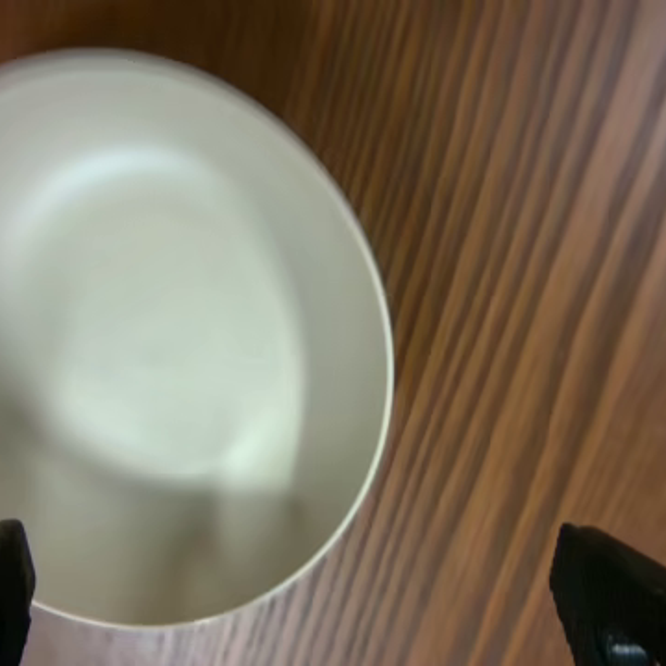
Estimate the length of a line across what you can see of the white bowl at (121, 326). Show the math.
Actual size ≈ 21.0 cm
Opposite edges: (119, 52), (119, 624)
Apparent size = 624 - 52 = 572 px
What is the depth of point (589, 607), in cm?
8.5
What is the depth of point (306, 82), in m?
0.22
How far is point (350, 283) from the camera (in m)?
0.22
